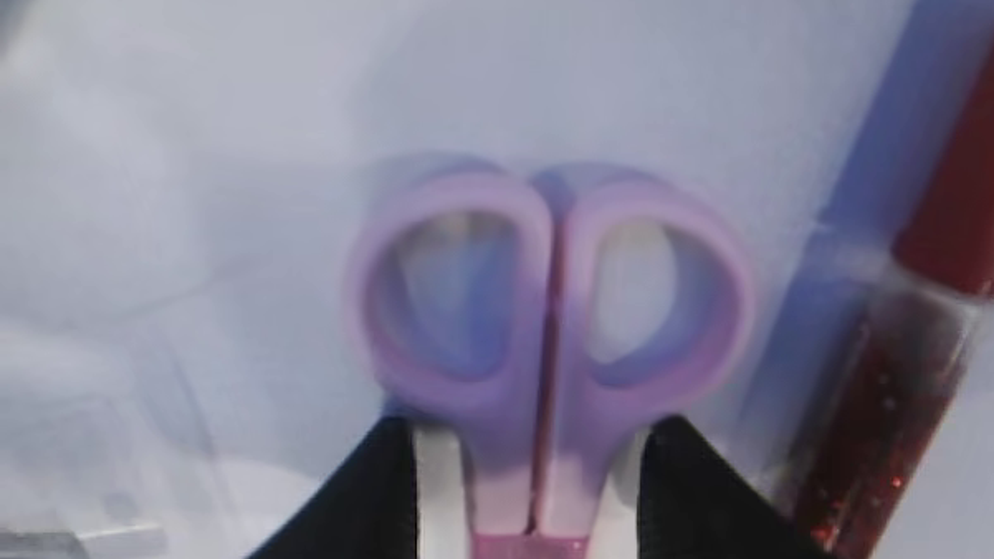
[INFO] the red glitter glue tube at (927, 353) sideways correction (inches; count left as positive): -2.0
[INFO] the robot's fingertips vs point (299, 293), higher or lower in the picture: lower
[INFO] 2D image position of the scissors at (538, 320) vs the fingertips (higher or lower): higher
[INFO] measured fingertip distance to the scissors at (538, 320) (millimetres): 25
